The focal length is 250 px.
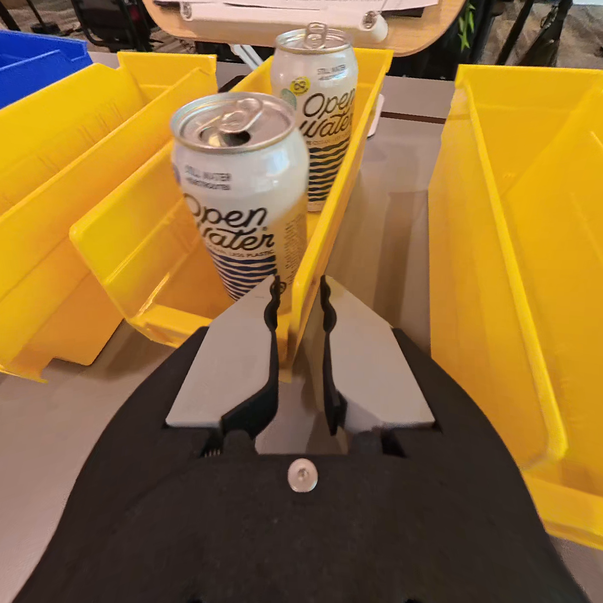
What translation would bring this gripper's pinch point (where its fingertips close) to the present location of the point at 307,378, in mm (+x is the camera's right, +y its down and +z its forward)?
(5, 67, 21)

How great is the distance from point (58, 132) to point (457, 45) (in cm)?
176.3

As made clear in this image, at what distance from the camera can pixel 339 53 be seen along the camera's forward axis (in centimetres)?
15.9

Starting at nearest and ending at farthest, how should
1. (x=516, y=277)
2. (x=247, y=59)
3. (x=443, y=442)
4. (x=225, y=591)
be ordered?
(x=225, y=591), (x=443, y=442), (x=516, y=277), (x=247, y=59)

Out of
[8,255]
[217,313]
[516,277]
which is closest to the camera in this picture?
[516,277]

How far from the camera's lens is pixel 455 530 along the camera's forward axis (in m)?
0.04

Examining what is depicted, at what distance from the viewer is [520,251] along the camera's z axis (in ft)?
0.74

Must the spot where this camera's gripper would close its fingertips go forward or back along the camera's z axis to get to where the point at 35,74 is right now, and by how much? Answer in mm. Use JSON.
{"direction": "forward", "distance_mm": 101}

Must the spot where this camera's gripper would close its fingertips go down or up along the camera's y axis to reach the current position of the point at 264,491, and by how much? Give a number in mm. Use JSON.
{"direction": "down", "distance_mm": 50}

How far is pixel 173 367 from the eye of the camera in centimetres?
7.7

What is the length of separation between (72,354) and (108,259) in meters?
0.09

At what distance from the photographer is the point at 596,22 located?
331.8 centimetres

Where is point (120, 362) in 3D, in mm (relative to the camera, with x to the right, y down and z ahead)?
(-131, 44, 183)

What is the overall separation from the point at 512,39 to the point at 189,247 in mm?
2613

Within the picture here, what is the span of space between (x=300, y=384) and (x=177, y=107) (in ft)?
0.77

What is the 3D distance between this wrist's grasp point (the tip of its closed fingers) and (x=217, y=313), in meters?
0.08

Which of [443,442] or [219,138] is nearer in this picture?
[443,442]

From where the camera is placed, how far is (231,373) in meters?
0.07

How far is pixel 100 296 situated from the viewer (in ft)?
0.57

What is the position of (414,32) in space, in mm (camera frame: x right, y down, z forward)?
(106, -251, 237)

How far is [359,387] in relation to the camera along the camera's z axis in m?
0.07

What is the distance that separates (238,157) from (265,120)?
25 mm

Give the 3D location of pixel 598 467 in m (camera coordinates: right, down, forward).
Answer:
(0.156, 0.087, 0.133)

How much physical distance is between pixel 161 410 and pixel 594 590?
0.20 metres

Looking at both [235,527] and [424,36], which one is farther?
[424,36]

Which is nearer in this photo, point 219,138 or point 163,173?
point 219,138

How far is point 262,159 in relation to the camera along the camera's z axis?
103 millimetres
